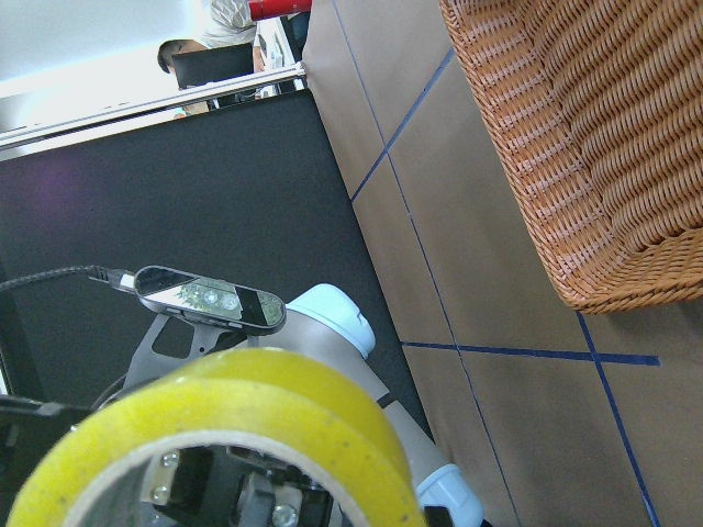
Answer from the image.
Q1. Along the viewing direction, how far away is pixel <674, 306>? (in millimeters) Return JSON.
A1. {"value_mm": 427}

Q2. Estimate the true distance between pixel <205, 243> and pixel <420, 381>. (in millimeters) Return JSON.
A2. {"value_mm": 652}

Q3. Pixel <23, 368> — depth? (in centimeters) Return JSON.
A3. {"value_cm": 120}

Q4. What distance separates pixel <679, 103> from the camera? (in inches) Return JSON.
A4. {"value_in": 14}

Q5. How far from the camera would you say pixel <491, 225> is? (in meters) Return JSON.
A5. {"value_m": 0.68}

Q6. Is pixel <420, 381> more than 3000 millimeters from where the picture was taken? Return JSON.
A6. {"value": false}

